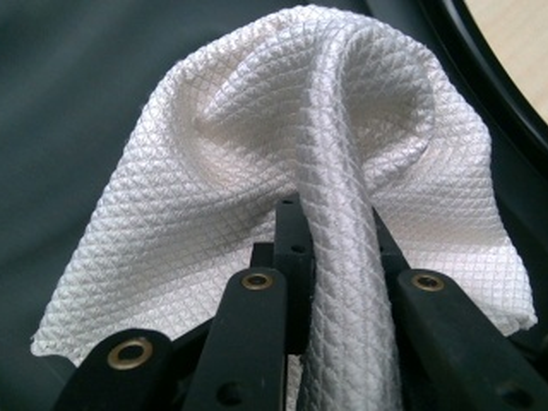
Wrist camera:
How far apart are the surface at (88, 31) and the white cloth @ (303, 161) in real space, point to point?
The Euclidean distance from the surface at (88, 31) to the white cloth @ (303, 161) measures 24.9 cm.
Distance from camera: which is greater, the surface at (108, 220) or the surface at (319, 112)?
Of the surface at (108, 220) and the surface at (319, 112), the one farther from the camera is the surface at (108, 220).
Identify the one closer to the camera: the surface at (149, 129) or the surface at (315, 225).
Looking at the surface at (149, 129) and the surface at (315, 225), what sits nearer the lens is the surface at (315, 225).
